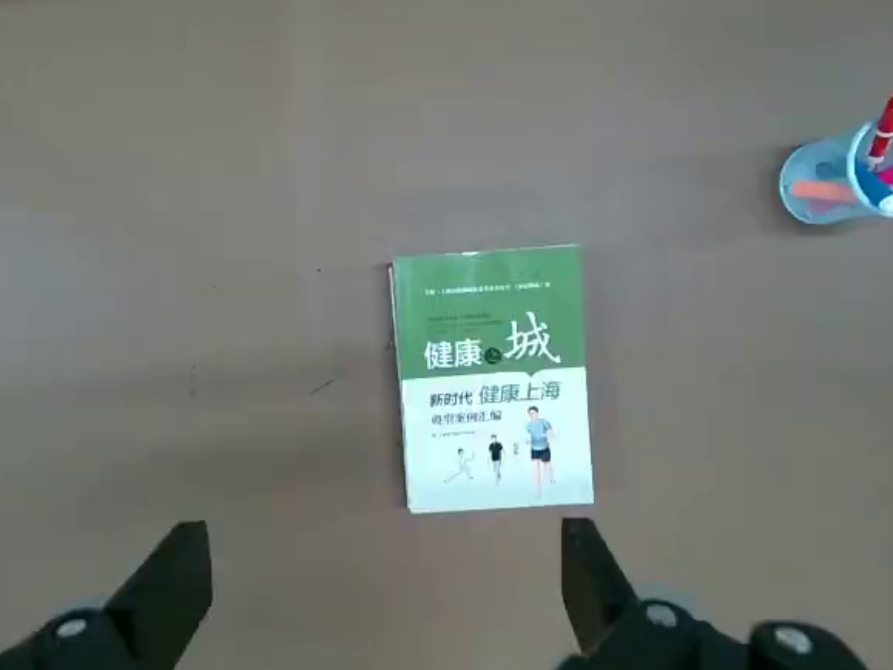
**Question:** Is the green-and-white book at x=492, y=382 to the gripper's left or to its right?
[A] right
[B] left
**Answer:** [A] right

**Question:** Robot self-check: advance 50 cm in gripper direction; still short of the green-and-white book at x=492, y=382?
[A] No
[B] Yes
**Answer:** [A] No

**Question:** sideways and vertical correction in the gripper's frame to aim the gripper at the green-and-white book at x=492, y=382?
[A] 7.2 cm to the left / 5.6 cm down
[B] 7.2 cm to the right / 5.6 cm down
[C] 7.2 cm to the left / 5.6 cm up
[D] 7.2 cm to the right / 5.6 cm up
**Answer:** [B] 7.2 cm to the right / 5.6 cm down

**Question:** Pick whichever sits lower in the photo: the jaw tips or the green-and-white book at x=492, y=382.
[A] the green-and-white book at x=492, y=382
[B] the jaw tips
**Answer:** [B] the jaw tips

